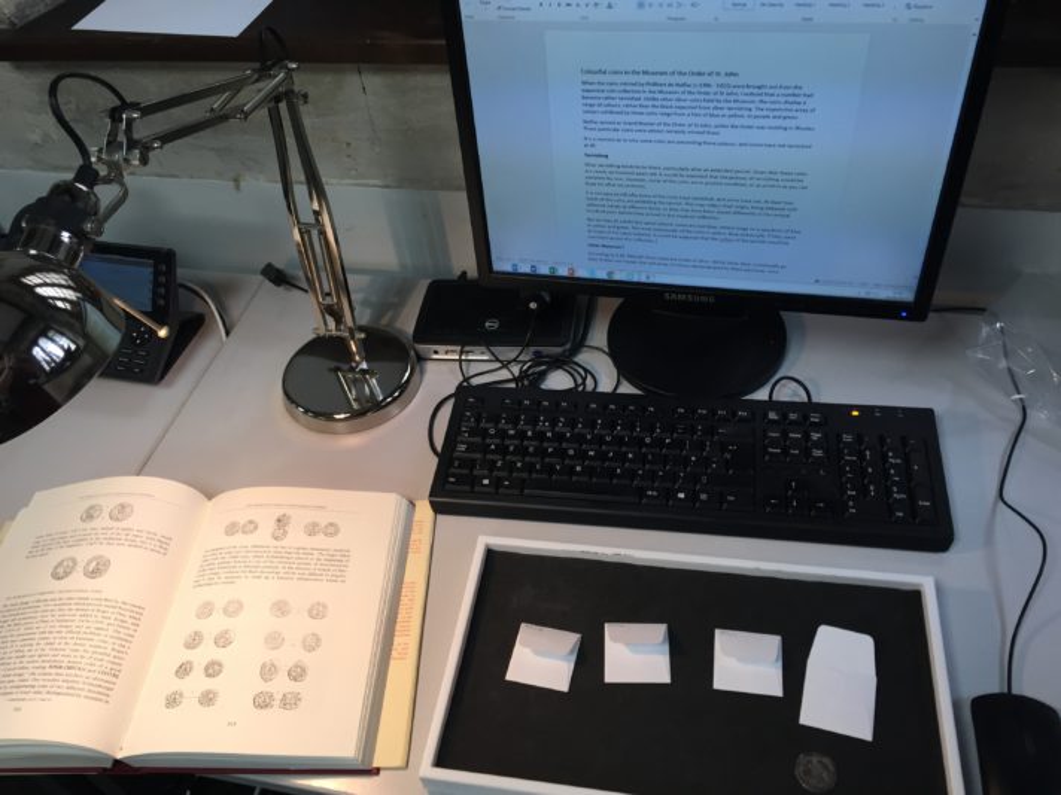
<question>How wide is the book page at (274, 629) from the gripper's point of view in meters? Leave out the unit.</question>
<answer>0.190</answer>
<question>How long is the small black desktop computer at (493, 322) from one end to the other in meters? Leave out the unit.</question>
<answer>0.171</answer>
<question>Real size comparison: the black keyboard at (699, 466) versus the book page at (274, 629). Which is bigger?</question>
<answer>black keyboard</answer>
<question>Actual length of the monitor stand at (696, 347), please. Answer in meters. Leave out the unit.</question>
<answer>0.172</answer>
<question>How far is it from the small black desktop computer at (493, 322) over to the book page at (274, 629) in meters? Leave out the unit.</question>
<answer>0.403</answer>
